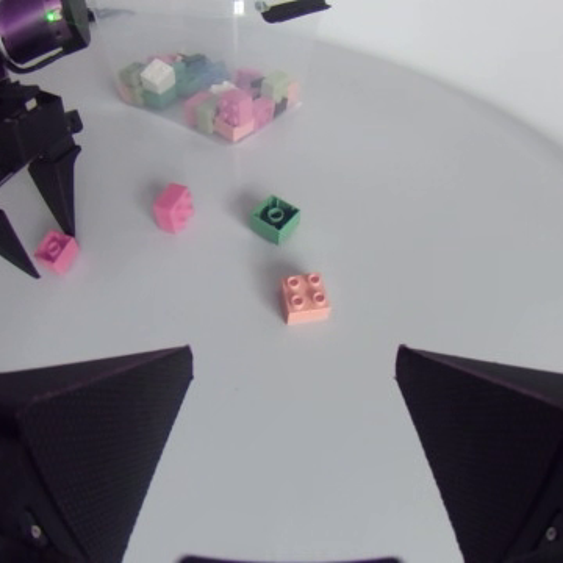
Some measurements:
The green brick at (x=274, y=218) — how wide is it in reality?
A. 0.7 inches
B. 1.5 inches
B
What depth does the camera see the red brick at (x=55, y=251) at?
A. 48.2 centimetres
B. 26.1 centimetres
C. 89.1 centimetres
B
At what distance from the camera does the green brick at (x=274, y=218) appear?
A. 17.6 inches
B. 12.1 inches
B
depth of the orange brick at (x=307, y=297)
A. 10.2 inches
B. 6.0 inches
A
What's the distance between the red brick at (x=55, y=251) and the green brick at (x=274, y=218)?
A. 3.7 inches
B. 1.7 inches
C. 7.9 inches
C
